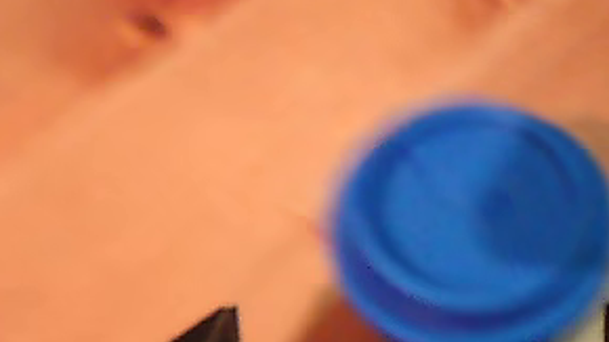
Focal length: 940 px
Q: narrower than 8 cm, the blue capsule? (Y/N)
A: Y
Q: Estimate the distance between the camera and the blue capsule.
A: It's about 11.5 cm away.
